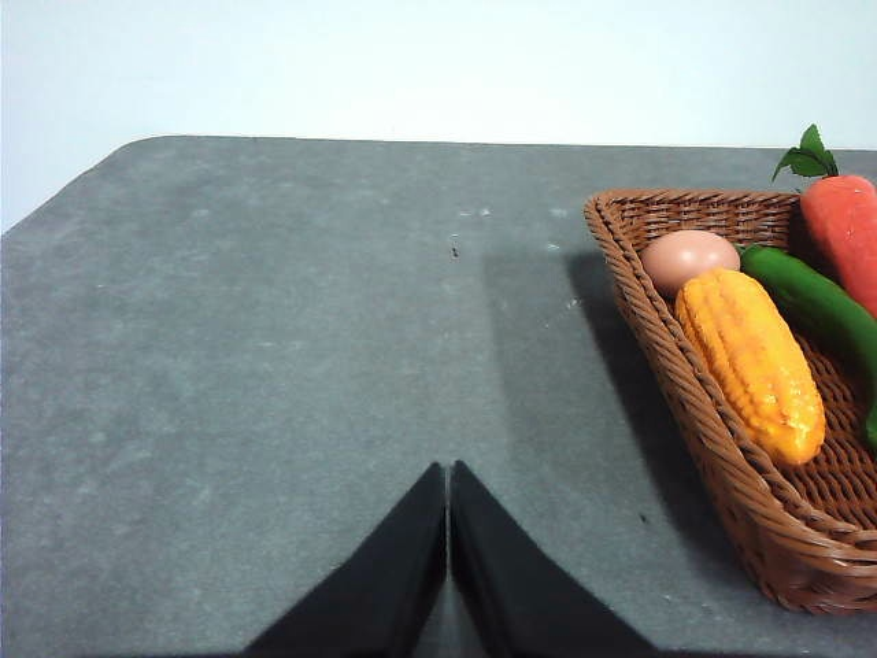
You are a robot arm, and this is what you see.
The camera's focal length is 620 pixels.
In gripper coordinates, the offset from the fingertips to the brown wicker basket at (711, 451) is 9.1 cm to the right, 4.6 cm down and 8.6 cm forward.
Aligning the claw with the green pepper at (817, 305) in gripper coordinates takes 20.7 cm to the right and 4.0 cm down.
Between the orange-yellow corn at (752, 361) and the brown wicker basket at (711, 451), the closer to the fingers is the brown wicker basket.
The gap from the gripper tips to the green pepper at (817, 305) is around 31.3 cm.
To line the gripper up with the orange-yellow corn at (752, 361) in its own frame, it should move 13.1 cm to the right and 3.7 cm down.
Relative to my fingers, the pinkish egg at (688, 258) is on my right.
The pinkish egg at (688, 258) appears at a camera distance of 38.3 cm.
